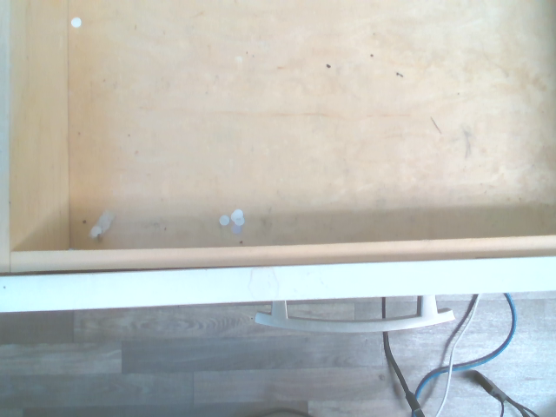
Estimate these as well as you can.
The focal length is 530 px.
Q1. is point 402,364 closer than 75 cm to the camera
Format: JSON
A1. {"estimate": false}

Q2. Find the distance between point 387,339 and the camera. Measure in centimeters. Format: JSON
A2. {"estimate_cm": 115.8}

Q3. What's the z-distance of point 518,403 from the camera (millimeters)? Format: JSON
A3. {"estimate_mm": 1153}

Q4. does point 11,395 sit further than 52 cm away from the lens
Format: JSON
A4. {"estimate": true}

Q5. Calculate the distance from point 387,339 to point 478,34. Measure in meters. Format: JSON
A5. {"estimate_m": 0.875}

